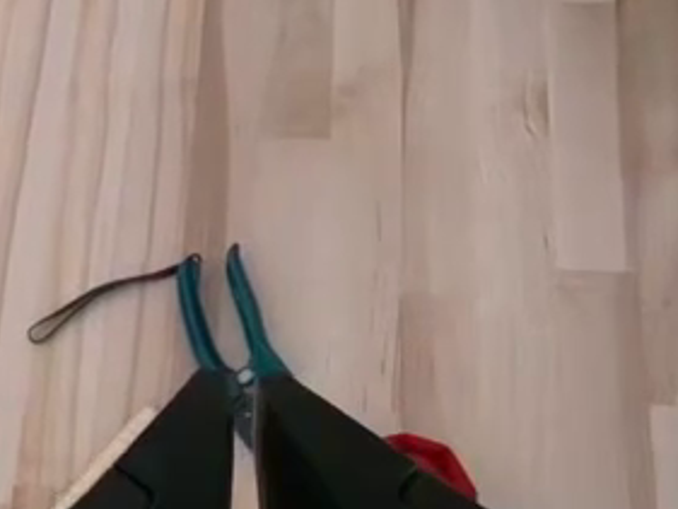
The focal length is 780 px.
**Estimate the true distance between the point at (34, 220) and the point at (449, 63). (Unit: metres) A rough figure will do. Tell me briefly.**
0.30 m or so.

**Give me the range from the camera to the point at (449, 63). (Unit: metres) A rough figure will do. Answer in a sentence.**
It's roughly 0.55 m from the lens.

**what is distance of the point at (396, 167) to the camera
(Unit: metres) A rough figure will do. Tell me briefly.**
Close to 0.53 m.

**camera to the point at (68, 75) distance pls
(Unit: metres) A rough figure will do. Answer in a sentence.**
I'd estimate 0.54 m.

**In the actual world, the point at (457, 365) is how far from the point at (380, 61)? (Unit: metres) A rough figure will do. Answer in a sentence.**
I'd say 0.21 m.

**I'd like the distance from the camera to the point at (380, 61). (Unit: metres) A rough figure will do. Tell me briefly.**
Maybe 0.55 m.

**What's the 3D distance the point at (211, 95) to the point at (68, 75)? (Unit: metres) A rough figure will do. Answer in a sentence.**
It comes to 0.11 m.

